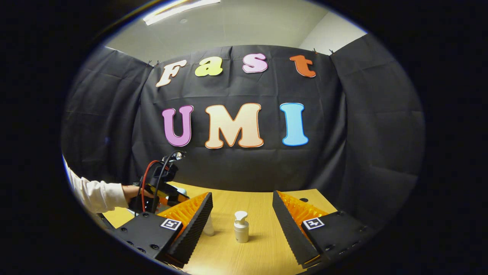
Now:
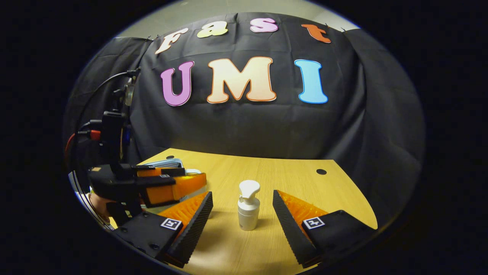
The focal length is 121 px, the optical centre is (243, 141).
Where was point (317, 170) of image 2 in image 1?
[300, 199]
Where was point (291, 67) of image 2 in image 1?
[277, 112]
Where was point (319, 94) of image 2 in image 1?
[300, 136]
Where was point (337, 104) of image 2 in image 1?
[317, 142]
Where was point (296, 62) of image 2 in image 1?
[282, 106]
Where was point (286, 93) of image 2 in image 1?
[272, 138]
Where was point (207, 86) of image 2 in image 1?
[205, 131]
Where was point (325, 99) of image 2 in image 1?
[305, 140]
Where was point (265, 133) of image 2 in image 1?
[255, 173]
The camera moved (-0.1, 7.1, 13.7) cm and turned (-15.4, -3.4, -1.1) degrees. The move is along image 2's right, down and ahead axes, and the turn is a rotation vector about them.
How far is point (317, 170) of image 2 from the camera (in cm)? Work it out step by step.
In image 1: (300, 199)
Lens distortion: too large to triangulate
Depth: about 49.8 cm
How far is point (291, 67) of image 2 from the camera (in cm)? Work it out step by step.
In image 1: (277, 112)
Lens distortion: too large to triangulate
Depth: about 50.4 cm
